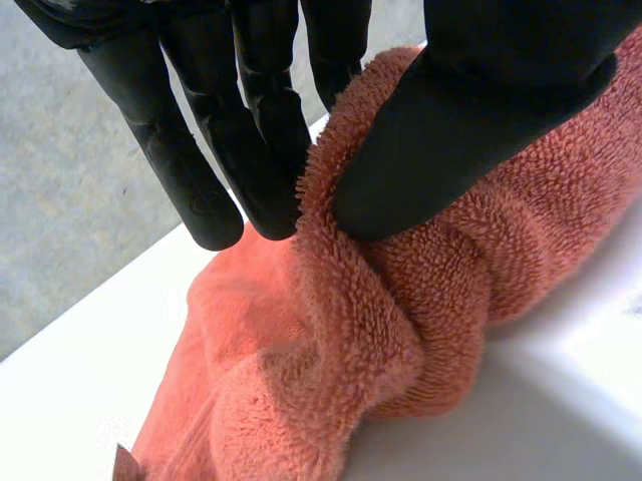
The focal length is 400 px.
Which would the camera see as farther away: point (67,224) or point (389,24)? point (389,24)
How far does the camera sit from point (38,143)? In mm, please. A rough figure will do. 597 millimetres
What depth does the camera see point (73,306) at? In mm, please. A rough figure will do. 643 millimetres
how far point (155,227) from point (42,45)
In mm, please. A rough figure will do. 312 millimetres
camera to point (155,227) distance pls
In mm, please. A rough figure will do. 691 millimetres
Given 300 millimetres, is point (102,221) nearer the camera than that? no
